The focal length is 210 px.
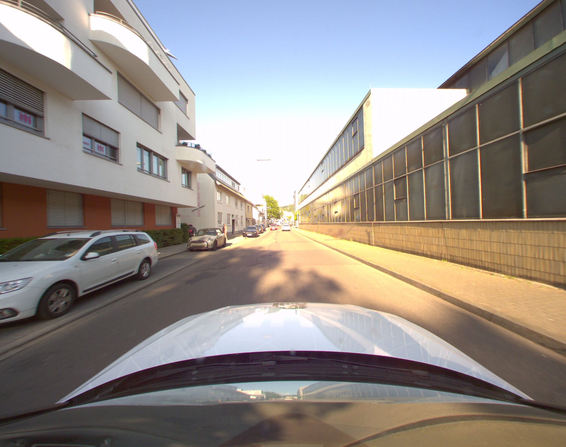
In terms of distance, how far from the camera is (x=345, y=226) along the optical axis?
1640 centimetres

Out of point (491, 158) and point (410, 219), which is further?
point (410, 219)

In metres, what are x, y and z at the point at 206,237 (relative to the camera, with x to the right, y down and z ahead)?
(-5.07, 0.93, 13.41)

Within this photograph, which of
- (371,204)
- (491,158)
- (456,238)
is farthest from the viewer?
(371,204)

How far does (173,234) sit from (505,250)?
17.8 m

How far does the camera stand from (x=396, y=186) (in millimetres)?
9596

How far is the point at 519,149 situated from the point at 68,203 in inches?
608

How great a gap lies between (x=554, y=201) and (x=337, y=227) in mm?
14638

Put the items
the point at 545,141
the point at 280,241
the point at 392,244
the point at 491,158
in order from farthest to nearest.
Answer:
the point at 280,241, the point at 392,244, the point at 491,158, the point at 545,141

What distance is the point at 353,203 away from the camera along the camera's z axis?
48.7 ft

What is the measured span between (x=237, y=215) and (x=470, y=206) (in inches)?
1233

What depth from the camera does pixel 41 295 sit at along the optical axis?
3.57 meters

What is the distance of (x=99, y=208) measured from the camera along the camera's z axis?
1070 centimetres

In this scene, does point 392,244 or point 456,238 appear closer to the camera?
point 456,238

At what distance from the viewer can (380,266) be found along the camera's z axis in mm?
6815

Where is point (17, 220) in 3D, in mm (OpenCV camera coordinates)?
(-9439, -45, 7407)

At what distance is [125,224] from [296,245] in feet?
35.4

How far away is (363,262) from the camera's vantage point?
8.14m

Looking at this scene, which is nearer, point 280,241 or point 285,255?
point 285,255

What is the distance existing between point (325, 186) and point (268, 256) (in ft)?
49.4

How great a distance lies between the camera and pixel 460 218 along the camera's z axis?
6.27 meters

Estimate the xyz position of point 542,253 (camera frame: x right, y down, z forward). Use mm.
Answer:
(5145, 623, 4260)

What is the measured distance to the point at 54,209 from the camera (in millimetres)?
8735
